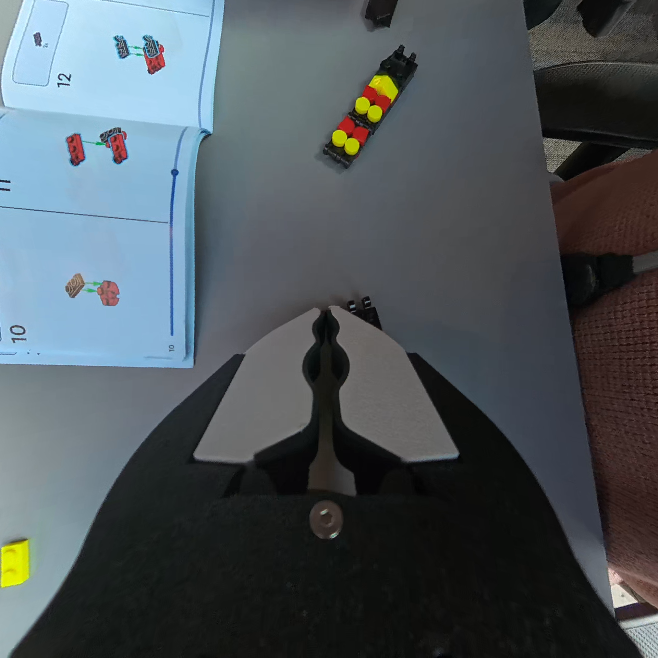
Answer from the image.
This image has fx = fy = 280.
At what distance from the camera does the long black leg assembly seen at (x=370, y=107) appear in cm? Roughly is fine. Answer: I'd estimate 15 centimetres.
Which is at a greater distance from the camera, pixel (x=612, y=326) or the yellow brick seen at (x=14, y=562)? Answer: Pixel (x=612, y=326) is more distant.
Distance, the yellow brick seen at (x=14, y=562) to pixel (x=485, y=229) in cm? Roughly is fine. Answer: Roughly 28 centimetres.
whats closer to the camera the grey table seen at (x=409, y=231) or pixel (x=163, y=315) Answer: Pixel (x=163, y=315), it seems.
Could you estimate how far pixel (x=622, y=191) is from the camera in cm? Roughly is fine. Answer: The camera is 16 centimetres from pixel (x=622, y=191).
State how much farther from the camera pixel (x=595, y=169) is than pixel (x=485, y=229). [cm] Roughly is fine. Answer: About 5 centimetres further away.
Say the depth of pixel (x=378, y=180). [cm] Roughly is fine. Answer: I'd say 16 centimetres.
